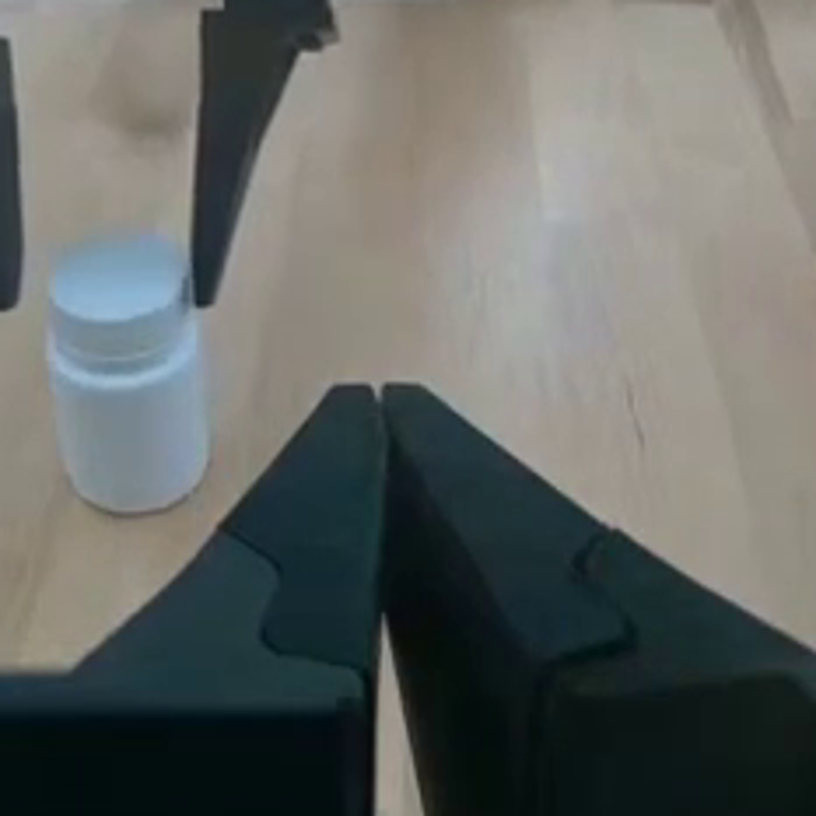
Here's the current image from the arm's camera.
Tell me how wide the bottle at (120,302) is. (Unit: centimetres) 4 cm or so.
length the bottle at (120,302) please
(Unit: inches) Somewhere around 3 in.
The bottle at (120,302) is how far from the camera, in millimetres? I'd say 281 mm.
